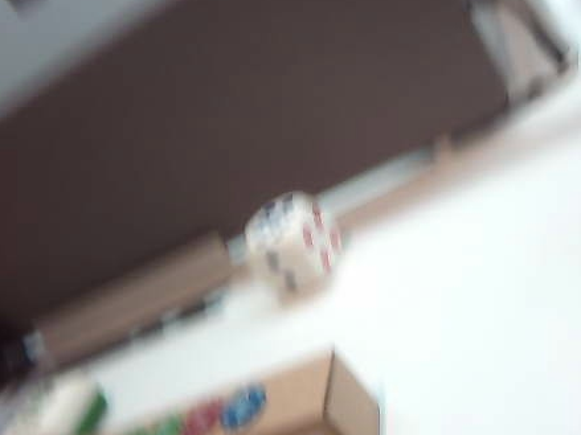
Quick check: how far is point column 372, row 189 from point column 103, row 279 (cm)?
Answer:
Approx. 43.7cm.
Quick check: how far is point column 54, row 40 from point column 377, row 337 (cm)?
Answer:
Approx. 252.8cm.
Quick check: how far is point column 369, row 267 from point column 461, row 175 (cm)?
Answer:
Approx. 16.4cm.
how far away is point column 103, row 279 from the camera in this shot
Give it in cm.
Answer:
Approx. 94.5cm.
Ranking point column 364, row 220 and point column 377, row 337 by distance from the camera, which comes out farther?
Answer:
Point column 364, row 220.
